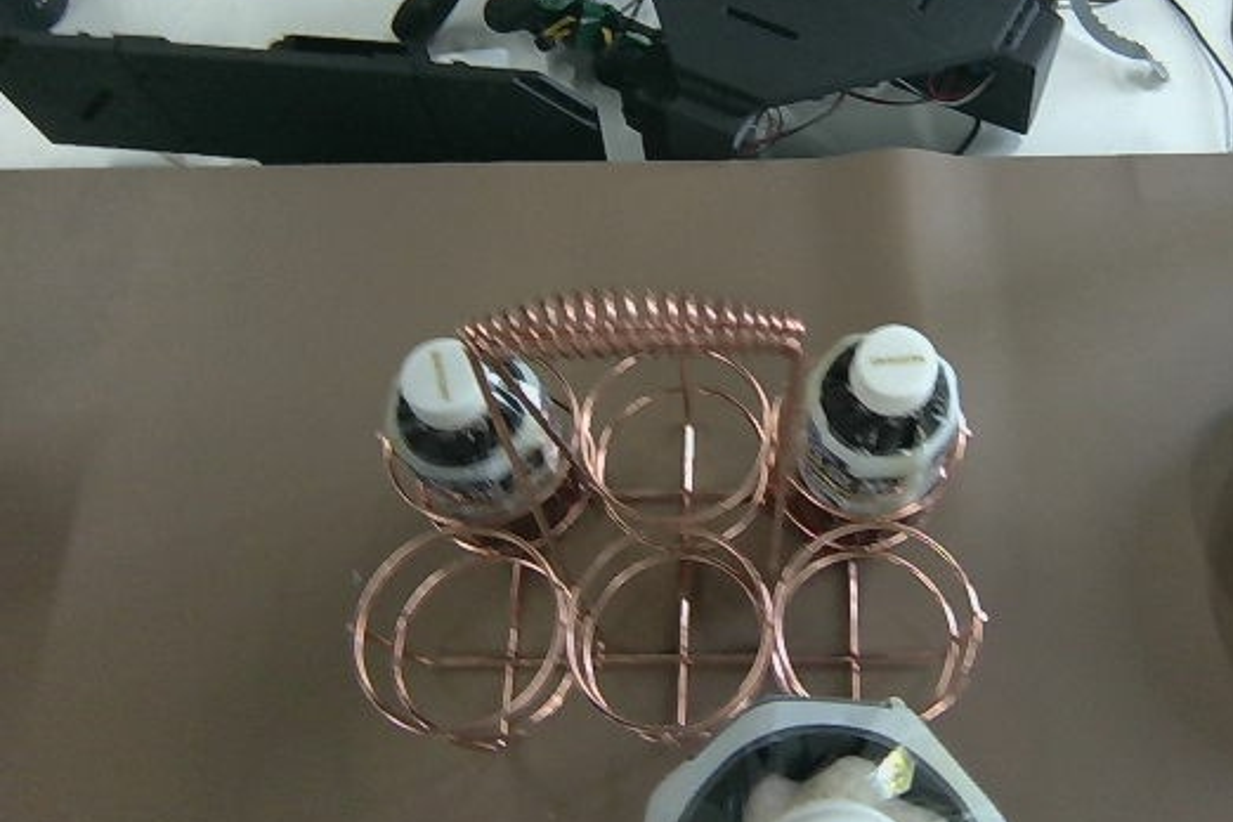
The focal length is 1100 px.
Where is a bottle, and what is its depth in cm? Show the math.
Pixel: (884, 405)
Edges: (809, 413), (959, 429)
Size in the image = √((959 − 809)² + (429 − 413)²) = 151 px
Physical size ≈ 6.0 cm
Depth = focal length × physical size / size in the image = 1100 × 6.0 / 151 = 43.7 cm
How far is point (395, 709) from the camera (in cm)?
55.8
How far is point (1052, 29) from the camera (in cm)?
73.2
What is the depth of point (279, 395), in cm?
63.0
